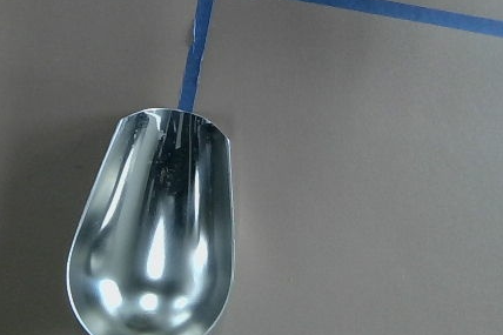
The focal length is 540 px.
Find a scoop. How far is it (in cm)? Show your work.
Position in the image: (152, 252)
Endpoints: (68, 261), (233, 261)
Apparent size = 233 - 68 = 165 px
Real size ~ 9.9 cm
Distance = focal length * real size / apparent size = 540 * 9.9 / 165 = 32.4 cm
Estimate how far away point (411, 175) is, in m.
0.359
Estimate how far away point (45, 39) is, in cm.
36.0
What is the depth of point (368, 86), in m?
0.358
